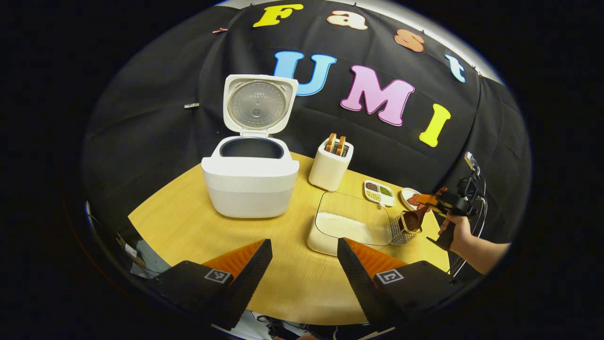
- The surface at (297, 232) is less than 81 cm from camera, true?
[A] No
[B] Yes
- [B]
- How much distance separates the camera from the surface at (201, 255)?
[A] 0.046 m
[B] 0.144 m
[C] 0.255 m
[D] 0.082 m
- [C]
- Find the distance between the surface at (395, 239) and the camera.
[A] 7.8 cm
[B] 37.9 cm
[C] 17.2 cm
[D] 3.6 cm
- [B]
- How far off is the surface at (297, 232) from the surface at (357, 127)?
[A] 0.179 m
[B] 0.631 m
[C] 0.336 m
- [B]
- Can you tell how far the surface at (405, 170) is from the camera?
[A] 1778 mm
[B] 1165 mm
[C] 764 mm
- [C]
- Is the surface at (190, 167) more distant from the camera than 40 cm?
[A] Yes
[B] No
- [A]
